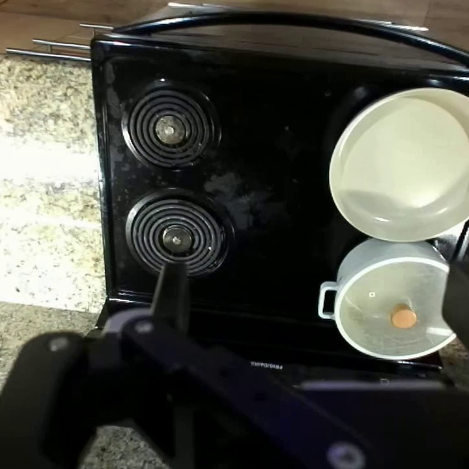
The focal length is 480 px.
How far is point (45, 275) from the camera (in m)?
1.140
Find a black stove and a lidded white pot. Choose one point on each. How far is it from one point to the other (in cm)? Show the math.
Black stove: pixel (268, 131), depth ≈ 87.2 cm
Lidded white pot: pixel (384, 287), depth ≈ 89.7 cm
Difference in the image plane ≈ 36.3 cm
Depth difference = 89.7 − 87.2 = 2.5 cm
Distance = √(difference in the image plane² + depth difference²) = √(36.3² + 2.5²) = 36.4 cm
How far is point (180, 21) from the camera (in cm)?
85.2
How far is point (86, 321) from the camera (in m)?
1.151
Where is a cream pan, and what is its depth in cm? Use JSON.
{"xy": [414, 157], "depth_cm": 85.2}
